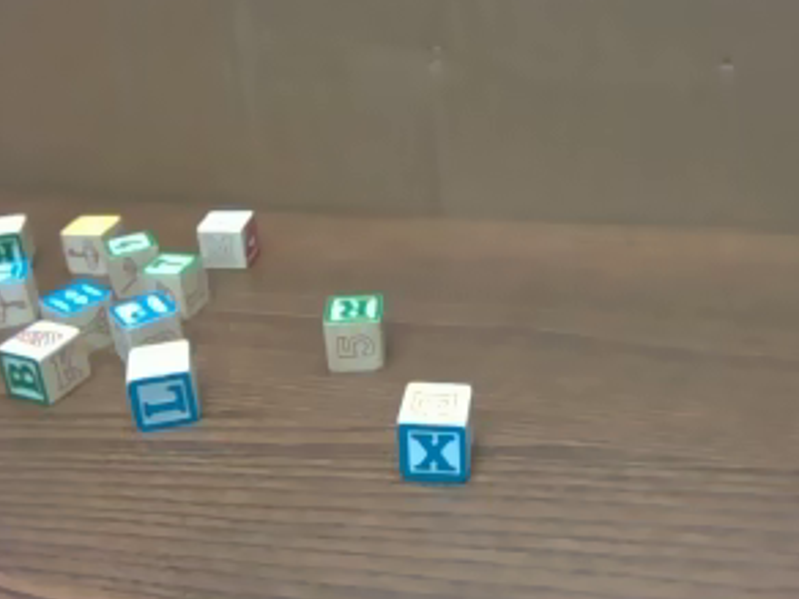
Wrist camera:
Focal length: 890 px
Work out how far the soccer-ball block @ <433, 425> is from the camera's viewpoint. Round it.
0.38 m.

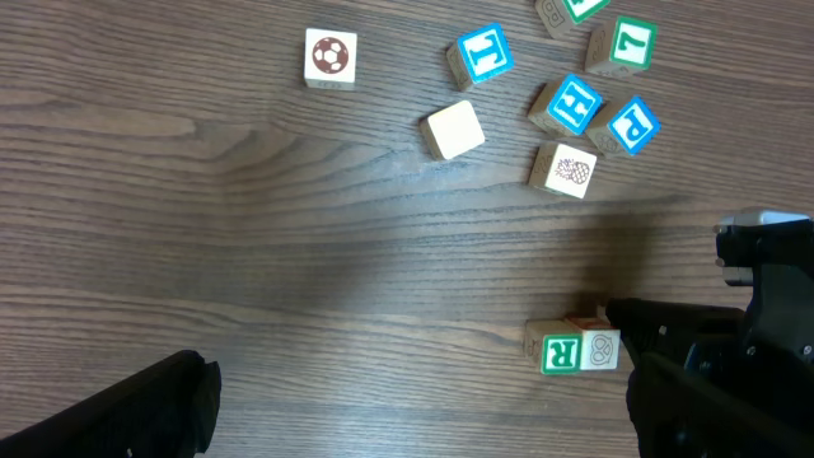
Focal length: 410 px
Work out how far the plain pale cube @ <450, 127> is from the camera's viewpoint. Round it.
0.26 m.

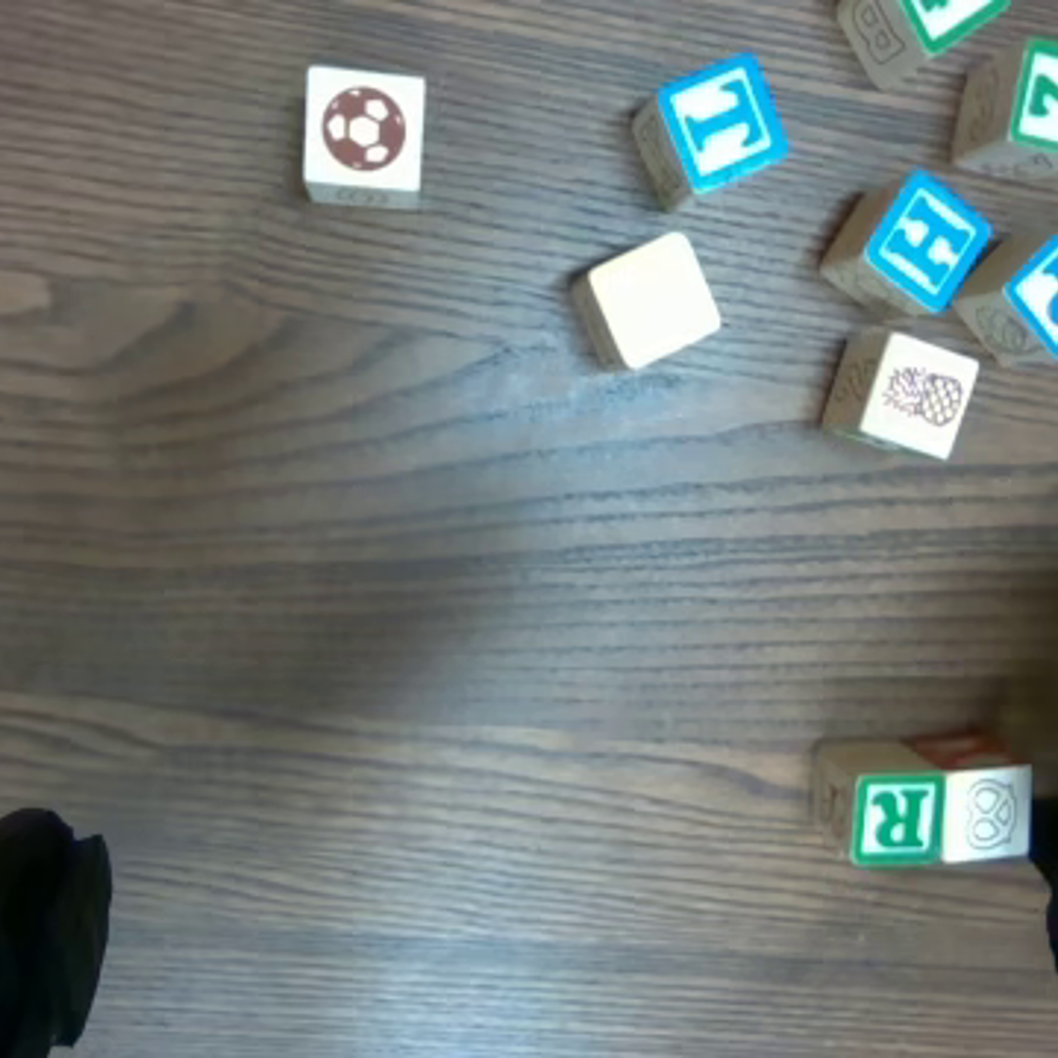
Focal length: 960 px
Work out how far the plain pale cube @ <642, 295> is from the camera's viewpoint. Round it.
0.26 m.

